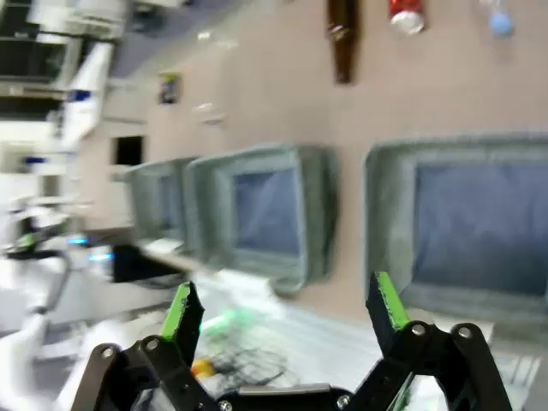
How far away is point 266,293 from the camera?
0.52 meters

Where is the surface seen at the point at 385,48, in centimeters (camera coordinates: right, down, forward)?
(17.5, -25.6, 42.1)

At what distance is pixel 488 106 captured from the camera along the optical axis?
1.074 ft

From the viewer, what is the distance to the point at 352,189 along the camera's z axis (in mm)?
485

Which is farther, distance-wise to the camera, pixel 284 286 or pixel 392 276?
pixel 284 286

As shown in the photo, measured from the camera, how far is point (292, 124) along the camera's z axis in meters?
0.56

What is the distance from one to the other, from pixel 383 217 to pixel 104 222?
1.95 m

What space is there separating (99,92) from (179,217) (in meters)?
1.35

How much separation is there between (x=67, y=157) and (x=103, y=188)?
386.0 centimetres

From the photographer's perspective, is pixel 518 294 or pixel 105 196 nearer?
pixel 518 294

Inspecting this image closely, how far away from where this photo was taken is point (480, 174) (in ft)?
1.11

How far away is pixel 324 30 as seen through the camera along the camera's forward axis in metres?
0.49

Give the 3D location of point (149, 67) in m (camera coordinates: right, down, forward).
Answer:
(-1.234, -1.437, 2.702)

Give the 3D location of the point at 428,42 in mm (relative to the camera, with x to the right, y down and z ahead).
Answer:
(227, -249, 372)

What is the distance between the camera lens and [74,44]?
3.82 metres

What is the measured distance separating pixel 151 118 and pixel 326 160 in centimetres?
72.7

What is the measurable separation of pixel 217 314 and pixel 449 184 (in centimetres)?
79.6

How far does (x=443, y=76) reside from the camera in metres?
0.37

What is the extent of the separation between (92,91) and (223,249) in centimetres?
156.0

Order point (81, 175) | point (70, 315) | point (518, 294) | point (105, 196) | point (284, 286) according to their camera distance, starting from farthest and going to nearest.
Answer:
point (70, 315) → point (81, 175) → point (105, 196) → point (284, 286) → point (518, 294)

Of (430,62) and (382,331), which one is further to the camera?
(430,62)

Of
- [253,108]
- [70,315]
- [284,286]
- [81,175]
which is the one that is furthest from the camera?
[70,315]

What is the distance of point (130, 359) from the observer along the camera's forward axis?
0.10 m
